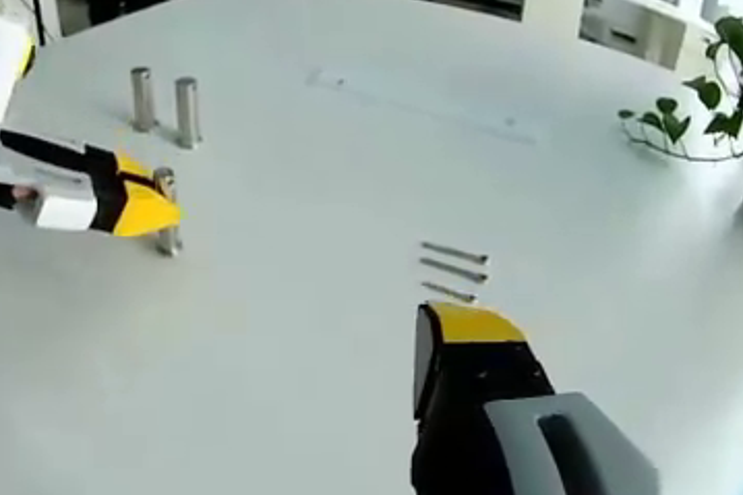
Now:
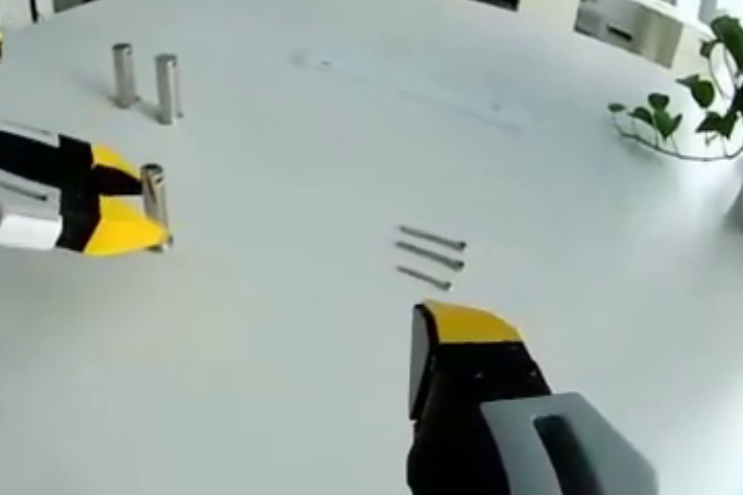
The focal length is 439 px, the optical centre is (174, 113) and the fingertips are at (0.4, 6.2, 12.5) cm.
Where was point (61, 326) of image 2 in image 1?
[77, 335]
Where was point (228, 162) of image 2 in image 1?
[249, 182]
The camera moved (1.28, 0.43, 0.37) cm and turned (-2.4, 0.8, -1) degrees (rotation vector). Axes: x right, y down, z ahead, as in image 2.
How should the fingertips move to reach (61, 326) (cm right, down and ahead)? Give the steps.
Same point in image 1: (77, 335)
Lens distortion: too large to triangulate
Depth by eye ≈ 22.5 cm
Right of the camera ≈ -6.5 cm
Down from the camera ≈ 12.2 cm
Offset = (right, down, depth) - fingertips = (-6.5, 12.2, 22.5) - (0.4, 6.2, 12.5) = (-6.9, 6.0, 10.0) cm
Between the fingers? no
